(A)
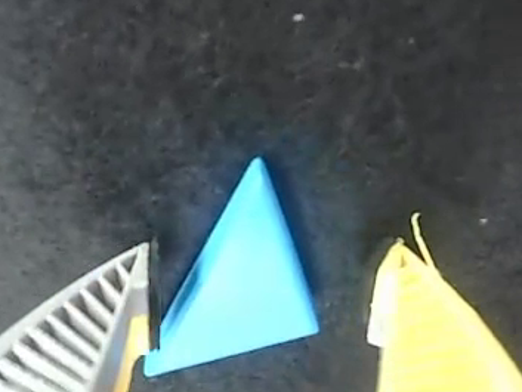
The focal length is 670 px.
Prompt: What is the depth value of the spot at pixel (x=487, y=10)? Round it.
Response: about 11 cm

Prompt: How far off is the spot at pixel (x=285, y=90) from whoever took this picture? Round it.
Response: about 12 cm

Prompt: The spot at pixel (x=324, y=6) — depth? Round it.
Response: about 11 cm

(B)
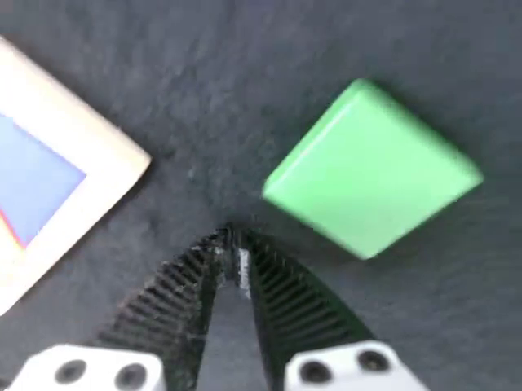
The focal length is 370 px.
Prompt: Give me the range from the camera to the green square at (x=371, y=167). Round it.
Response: about 9 cm

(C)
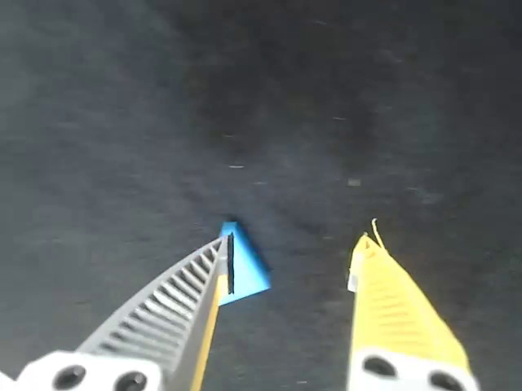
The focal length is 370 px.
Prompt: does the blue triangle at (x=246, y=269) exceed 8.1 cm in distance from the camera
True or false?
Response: true

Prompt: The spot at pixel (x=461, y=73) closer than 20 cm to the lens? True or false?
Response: true

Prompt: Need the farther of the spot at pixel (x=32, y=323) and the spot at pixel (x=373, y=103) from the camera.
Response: the spot at pixel (x=32, y=323)

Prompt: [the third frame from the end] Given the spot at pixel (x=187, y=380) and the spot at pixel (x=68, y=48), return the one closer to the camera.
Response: the spot at pixel (x=68, y=48)

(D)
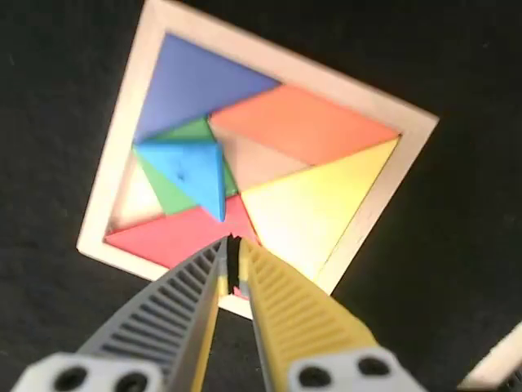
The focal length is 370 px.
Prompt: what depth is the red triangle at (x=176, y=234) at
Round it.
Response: about 17 cm

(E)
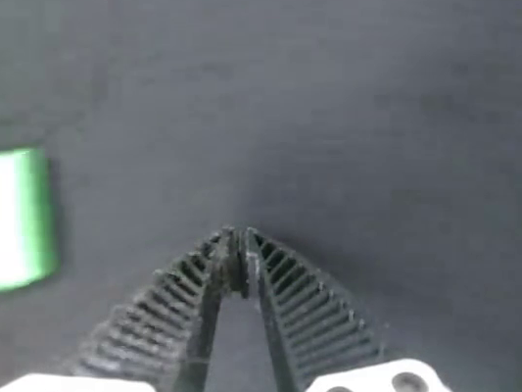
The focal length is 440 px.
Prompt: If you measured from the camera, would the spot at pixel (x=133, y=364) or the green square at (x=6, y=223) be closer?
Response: the spot at pixel (x=133, y=364)

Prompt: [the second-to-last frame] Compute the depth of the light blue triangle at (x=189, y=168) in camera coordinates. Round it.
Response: about 16 cm

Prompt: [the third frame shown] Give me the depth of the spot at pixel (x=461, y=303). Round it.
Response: about 18 cm

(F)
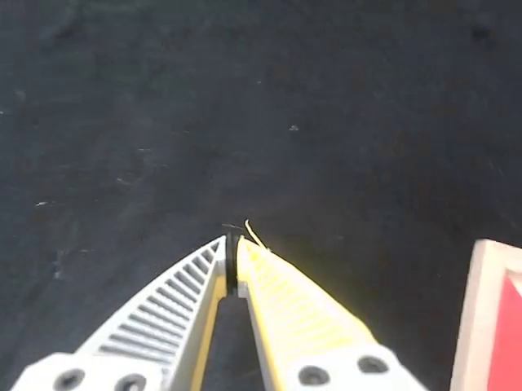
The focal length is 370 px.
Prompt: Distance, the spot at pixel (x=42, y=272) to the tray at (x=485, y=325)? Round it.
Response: about 18 cm

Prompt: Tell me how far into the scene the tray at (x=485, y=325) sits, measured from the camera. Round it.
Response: about 15 cm

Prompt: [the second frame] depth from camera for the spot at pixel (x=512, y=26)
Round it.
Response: about 8 cm

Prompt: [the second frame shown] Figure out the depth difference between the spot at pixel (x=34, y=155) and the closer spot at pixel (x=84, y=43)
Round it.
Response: about 2 cm

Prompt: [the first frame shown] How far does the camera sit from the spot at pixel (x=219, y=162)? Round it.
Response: about 12 cm

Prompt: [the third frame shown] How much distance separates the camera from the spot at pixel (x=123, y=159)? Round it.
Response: about 15 cm

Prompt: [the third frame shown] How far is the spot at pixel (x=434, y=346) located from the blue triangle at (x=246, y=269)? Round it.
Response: about 10 cm

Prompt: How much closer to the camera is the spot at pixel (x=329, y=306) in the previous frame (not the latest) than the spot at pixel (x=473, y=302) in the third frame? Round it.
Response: 9 cm

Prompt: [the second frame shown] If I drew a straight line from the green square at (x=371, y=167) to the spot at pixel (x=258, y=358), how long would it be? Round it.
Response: about 12 cm

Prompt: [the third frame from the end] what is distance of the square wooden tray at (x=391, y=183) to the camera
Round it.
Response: about 16 cm

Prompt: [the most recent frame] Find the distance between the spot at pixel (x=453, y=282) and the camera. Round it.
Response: about 16 cm

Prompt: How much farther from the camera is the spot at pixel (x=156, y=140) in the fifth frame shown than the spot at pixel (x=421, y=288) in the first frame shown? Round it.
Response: 2 cm

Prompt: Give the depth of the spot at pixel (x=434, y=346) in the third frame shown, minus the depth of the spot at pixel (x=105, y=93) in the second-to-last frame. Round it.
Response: -6 cm

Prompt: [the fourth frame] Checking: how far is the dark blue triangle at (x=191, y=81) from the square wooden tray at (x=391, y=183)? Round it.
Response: about 10 cm

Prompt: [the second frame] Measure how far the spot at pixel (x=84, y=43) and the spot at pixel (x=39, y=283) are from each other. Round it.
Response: about 12 cm

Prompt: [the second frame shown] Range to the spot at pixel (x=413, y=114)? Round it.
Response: about 9 cm

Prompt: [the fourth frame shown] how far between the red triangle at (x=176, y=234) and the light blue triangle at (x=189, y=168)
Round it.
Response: about 3 cm

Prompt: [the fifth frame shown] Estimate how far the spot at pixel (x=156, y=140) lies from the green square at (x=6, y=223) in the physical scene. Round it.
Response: about 5 cm

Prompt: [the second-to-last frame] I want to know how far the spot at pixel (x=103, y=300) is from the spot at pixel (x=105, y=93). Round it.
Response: about 6 cm

